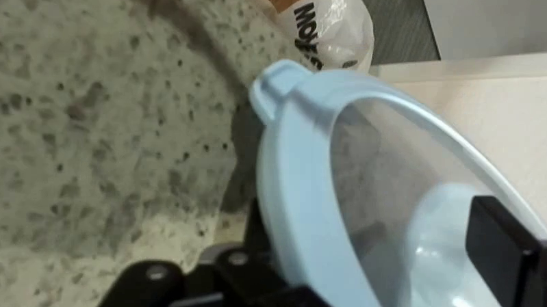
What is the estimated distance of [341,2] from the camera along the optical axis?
0.973 m

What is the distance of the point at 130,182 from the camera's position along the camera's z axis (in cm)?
15.4

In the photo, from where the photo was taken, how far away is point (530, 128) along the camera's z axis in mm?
714

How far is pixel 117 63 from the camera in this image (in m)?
0.149

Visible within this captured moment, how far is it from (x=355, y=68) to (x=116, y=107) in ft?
2.532

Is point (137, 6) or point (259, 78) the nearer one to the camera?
point (137, 6)

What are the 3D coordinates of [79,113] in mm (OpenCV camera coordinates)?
(-54, -11, 142)

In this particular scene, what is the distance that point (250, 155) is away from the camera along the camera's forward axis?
0.614ft

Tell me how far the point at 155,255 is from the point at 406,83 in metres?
0.814

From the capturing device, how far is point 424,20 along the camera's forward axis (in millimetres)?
1845

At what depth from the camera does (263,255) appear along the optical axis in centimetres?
12.6

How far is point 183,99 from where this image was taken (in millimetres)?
165

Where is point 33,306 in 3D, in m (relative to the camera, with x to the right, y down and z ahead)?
(-0.065, 0.042, 0.136)

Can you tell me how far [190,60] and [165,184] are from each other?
0.137ft

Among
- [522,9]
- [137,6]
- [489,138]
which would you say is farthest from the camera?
[522,9]

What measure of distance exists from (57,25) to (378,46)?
5.270ft

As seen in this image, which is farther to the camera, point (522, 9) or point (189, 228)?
point (522, 9)
